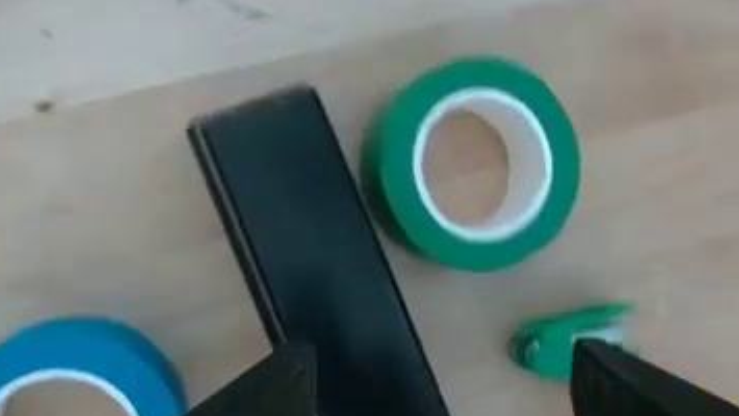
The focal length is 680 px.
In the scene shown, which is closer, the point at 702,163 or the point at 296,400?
the point at 296,400

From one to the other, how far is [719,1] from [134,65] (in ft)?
0.654

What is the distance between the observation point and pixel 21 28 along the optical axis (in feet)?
0.606

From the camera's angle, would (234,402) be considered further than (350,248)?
No

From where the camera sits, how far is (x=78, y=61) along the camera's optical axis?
0.188m

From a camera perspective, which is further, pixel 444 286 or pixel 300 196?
pixel 444 286

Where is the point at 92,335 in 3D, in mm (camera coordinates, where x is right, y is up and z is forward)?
(-71, -33, 171)

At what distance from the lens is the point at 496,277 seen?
0.721 ft

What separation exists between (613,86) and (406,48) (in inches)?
2.91

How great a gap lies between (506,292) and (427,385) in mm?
67

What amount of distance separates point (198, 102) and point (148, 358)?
0.240 ft

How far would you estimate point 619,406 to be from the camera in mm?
86

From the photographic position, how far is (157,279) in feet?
0.634

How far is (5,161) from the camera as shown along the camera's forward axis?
0.183m

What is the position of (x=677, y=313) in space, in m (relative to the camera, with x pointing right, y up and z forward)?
(0.110, -0.038, 0.237)

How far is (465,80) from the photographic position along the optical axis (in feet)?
0.628

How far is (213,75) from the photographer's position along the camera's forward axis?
7.77 inches
